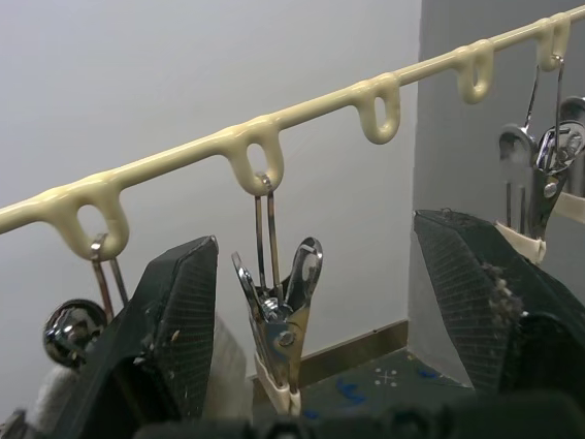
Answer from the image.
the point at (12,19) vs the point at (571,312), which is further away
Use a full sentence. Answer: In terms of distance to the camera, between the point at (12,19) and the point at (571,312) the larger belongs to the point at (12,19).
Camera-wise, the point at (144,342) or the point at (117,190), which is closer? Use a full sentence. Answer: Of the point at (117,190) and the point at (144,342), the one nearer the lens is the point at (144,342).
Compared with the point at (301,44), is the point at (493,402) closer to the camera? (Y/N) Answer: Y
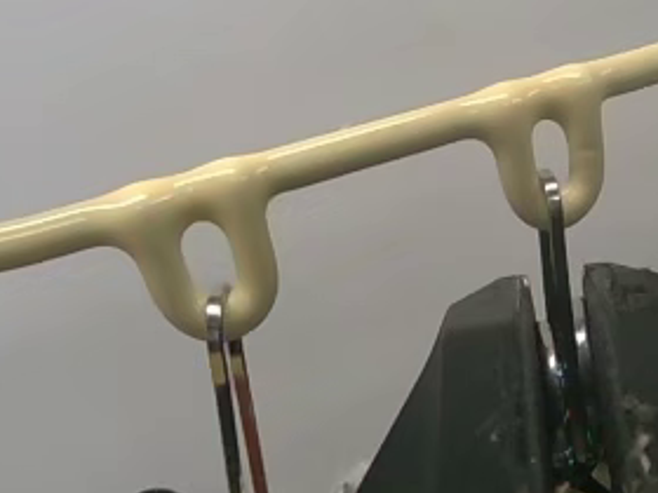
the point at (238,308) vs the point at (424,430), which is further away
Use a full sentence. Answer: In terms of distance to the camera, between the point at (238,308) and the point at (424,430) the larger belongs to the point at (238,308).
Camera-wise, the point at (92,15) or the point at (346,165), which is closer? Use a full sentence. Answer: Of the point at (346,165) and the point at (92,15), the one nearer the lens is the point at (346,165).
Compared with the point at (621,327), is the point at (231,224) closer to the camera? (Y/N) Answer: N
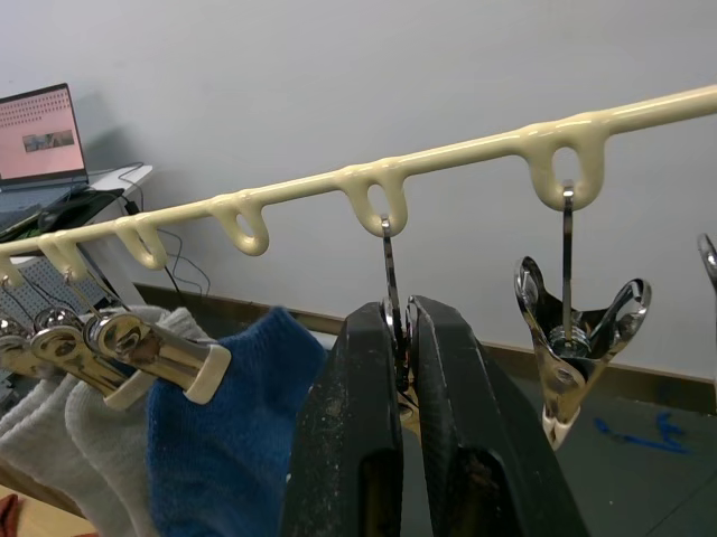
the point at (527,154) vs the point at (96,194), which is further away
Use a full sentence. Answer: In terms of distance to the camera, between the point at (527,154) and the point at (96,194) the larger belongs to the point at (96,194).
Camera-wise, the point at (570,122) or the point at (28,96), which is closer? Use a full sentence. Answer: Of the point at (28,96) and the point at (570,122), the one nearer the lens is the point at (570,122).
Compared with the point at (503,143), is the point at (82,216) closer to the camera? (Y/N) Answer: N
